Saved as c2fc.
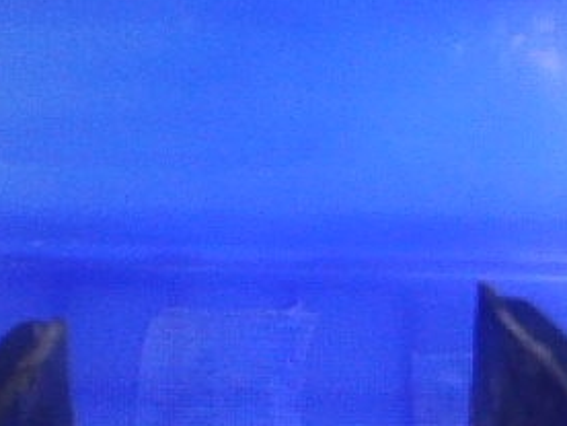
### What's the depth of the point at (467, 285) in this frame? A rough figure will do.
187 mm.

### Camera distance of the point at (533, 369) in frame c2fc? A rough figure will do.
98 mm.

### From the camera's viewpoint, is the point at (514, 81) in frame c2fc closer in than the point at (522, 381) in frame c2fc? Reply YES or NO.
NO.

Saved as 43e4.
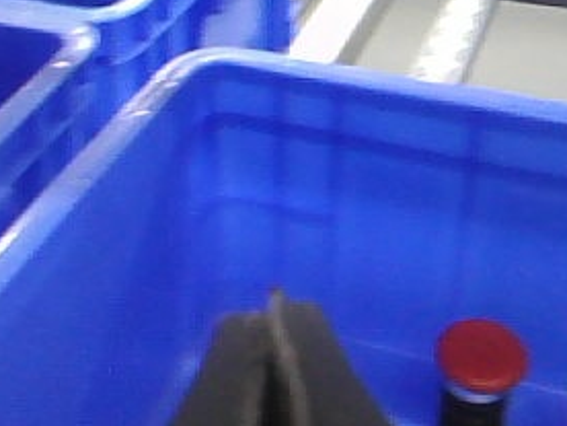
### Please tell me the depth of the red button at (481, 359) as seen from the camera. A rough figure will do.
400 mm.

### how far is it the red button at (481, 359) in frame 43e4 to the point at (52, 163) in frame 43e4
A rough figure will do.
195 mm.

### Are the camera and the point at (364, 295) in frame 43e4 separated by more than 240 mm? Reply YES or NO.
YES.

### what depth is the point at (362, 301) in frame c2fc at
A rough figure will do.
187 mm.

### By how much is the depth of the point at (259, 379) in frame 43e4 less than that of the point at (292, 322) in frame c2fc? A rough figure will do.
89 mm.

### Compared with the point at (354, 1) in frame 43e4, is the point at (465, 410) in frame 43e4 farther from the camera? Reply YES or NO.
NO.

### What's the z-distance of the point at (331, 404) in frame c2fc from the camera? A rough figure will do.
180 mm.

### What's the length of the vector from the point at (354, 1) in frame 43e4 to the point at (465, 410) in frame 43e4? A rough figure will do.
484 mm.

